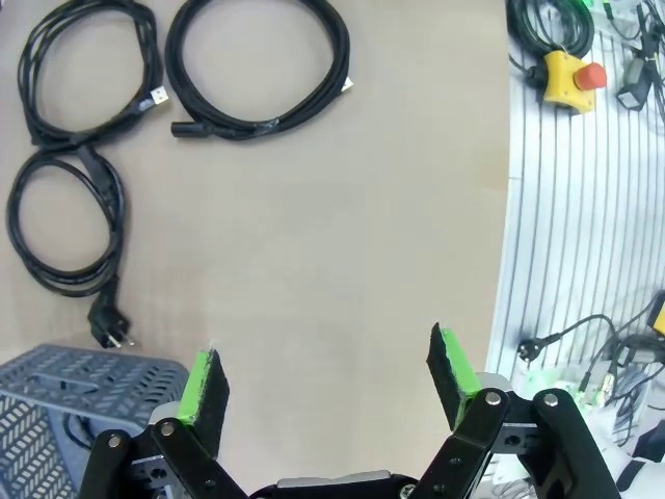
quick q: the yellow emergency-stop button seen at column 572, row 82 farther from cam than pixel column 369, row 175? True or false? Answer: True.
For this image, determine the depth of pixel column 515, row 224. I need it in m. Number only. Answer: 0.493
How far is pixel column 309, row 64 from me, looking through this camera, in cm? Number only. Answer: 30.5
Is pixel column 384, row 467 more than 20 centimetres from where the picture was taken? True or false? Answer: True.
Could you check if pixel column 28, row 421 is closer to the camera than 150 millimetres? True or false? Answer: False.
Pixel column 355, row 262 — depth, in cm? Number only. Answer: 33.6
